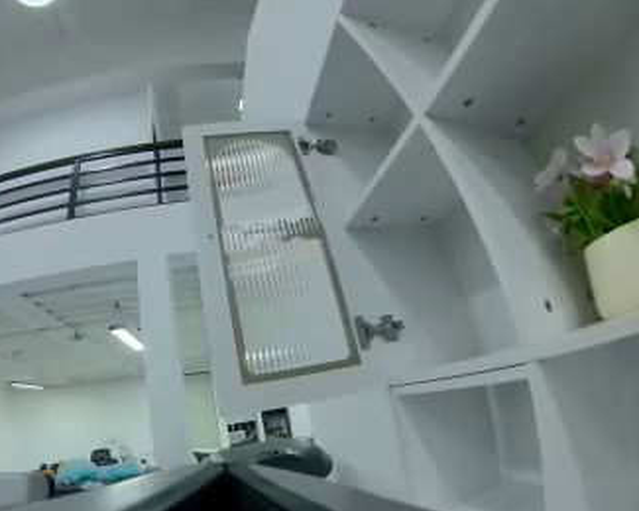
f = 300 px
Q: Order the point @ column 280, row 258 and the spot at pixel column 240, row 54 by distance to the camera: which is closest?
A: the point @ column 280, row 258
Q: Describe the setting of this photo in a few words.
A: large white indoor room with an upper level
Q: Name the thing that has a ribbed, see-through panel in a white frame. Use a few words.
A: an open cabinet door
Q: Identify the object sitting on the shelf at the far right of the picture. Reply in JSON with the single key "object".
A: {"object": "potted plant with pale pink flowers"}
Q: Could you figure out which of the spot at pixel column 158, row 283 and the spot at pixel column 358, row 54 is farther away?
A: the spot at pixel column 158, row 283
